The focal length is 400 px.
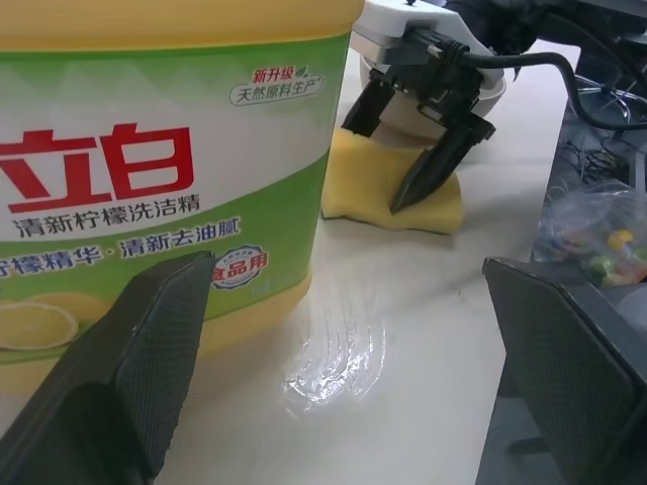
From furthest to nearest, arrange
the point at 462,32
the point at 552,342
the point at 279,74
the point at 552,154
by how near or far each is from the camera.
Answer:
the point at 552,154
the point at 462,32
the point at 279,74
the point at 552,342

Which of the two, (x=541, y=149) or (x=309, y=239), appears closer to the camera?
(x=309, y=239)

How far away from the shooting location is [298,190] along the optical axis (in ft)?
0.421

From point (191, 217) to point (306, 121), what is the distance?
4.2cm

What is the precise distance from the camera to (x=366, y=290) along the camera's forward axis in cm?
22.7

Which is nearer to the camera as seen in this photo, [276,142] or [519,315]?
[519,315]

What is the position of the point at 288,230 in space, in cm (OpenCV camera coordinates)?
(-1.2, -0.4, 13.9)

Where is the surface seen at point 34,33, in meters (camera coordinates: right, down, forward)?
(-0.050, -0.037, 0.069)

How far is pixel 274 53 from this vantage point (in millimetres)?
93

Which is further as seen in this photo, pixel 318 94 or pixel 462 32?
pixel 462 32

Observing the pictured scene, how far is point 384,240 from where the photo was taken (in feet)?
0.844

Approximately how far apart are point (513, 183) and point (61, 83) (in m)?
0.327

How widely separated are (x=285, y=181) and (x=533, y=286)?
0.073 m

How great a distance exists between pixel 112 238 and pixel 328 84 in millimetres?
71

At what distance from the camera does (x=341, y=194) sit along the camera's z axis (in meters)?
0.267

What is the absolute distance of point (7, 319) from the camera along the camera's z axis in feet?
0.359

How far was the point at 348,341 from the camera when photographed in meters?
0.203

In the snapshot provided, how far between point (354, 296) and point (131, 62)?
0.169 m

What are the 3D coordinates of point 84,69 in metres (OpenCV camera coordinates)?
(-0.046, -0.034, 0.075)

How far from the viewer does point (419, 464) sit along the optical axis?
0.166m

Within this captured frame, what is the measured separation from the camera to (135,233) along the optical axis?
106mm

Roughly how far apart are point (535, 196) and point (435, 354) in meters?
0.187

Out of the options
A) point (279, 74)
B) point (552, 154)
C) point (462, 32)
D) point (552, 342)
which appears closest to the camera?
point (552, 342)
